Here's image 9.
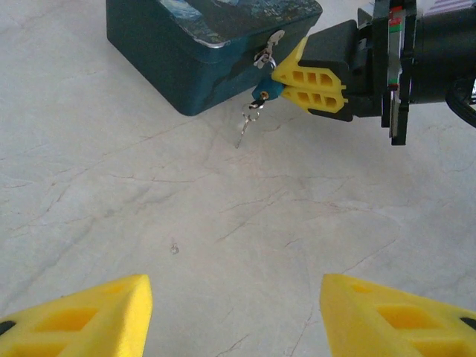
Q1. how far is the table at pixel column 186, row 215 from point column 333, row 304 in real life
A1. 14.1cm

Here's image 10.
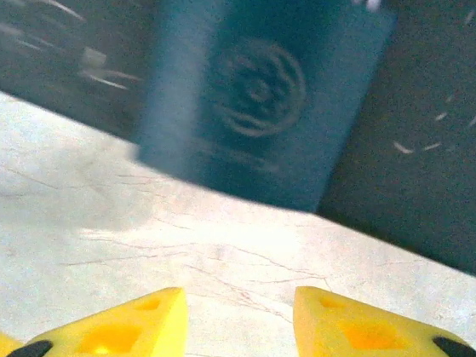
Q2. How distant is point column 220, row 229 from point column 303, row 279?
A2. 5.9cm

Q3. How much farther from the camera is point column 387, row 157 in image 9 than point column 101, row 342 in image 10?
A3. 25.3cm

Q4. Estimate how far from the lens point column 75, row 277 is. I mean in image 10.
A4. 20.5cm

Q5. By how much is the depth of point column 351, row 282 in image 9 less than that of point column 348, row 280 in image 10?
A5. 12.0cm

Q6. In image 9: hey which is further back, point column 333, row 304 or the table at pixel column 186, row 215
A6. the table at pixel column 186, row 215

